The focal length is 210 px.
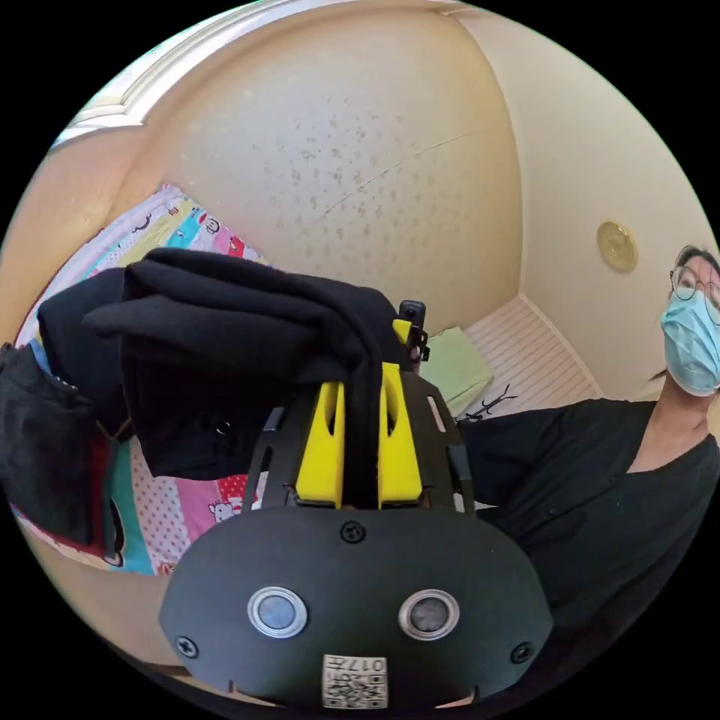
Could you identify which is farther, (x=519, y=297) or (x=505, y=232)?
(x=519, y=297)

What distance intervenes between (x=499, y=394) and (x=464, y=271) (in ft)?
5.286

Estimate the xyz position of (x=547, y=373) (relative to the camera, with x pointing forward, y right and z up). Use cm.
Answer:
(222.9, 251.5, -8.6)

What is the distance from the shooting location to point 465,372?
8.120ft

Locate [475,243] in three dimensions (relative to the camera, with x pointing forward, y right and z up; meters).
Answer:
(1.725, 1.113, 1.241)

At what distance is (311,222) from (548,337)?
131.21 inches

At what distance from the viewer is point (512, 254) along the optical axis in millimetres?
1955

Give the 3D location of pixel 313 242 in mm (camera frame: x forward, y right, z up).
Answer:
(1362, -372, 913)

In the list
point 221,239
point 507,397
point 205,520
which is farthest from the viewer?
point 507,397

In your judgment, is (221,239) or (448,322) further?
(448,322)

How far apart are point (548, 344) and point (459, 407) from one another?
1684 millimetres

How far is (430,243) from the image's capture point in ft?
5.369

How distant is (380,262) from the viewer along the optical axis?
1.687 metres

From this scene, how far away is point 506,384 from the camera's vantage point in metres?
2.440

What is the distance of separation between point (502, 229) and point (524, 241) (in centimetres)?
53.4

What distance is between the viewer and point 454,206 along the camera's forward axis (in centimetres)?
137.0

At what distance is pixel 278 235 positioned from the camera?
1.226 metres

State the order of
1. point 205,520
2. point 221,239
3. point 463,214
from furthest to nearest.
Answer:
point 463,214, point 221,239, point 205,520

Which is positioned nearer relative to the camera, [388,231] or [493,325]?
[388,231]

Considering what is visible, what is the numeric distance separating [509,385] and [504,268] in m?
1.523

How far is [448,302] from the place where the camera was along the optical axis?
2.363 metres

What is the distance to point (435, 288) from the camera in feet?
6.911

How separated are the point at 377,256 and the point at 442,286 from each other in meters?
0.881
